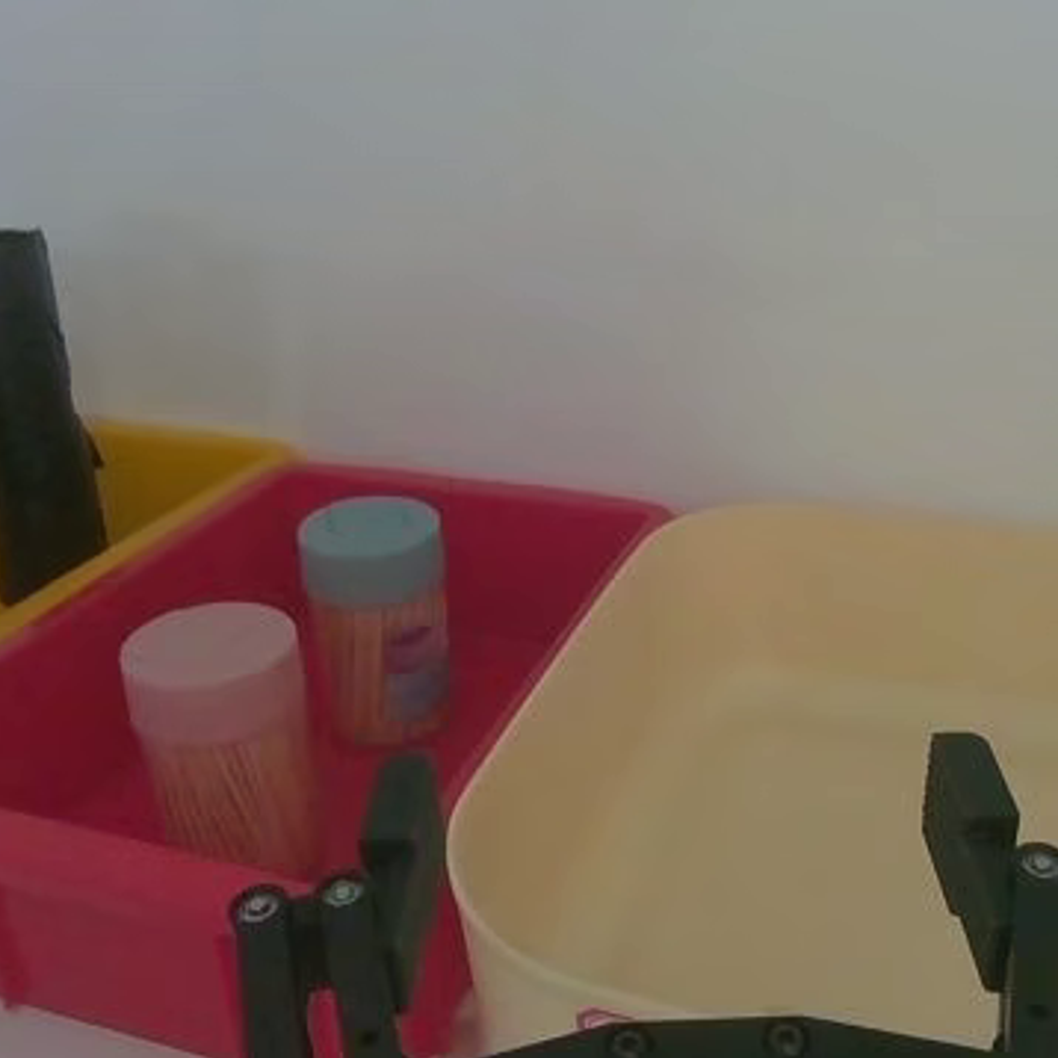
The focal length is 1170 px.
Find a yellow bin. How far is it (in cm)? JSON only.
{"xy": [161, 474], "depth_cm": 52.6}
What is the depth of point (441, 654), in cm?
42.0
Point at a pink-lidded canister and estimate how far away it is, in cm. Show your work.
Location: (214, 672)
Edge pixels: (145, 755), (309, 733)
Size in pixels = sqrt((309 - 145)^2 + (755 - 733)^2) = 165 px
Physical size: about 4.5 cm
Depth = focal length * physical size / size in pixels = 1170 * 4.5 / 165 = 31.9 cm
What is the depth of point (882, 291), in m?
0.41
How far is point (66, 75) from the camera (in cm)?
48.4
